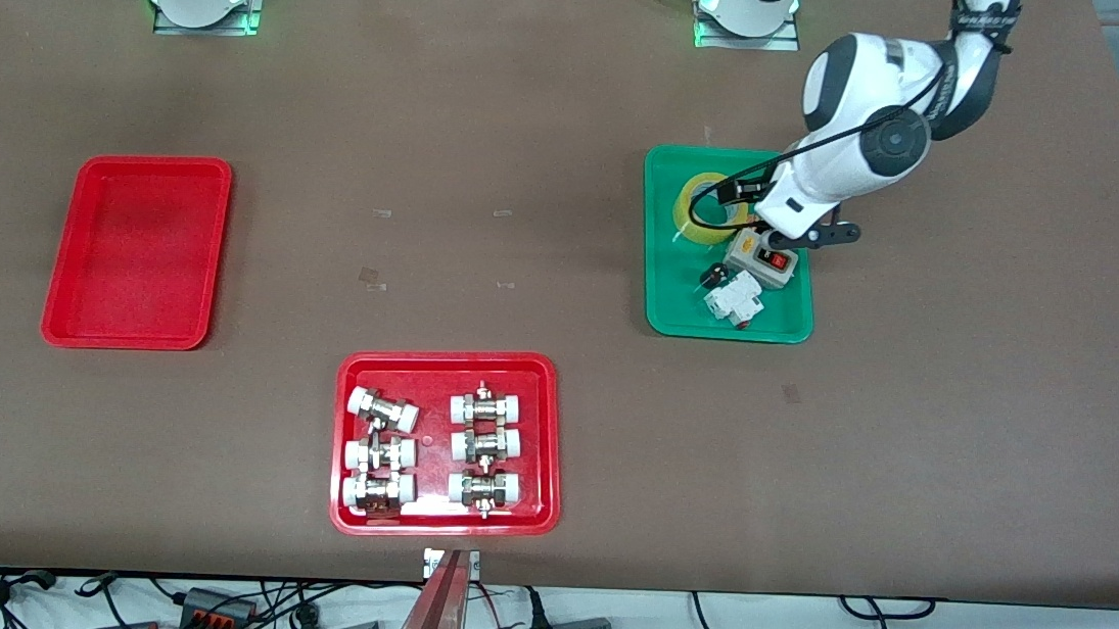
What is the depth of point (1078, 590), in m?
0.958
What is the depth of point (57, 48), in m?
1.254
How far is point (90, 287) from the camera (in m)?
1.102
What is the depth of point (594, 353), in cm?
106.8
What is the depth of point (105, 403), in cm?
104.2
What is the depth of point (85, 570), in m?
0.966
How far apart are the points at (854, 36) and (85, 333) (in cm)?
115.2
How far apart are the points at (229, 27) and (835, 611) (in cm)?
141.1
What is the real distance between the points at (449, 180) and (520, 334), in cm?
29.9
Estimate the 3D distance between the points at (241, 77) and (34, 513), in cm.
79.0
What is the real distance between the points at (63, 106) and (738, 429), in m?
1.290
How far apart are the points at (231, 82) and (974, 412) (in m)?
1.365
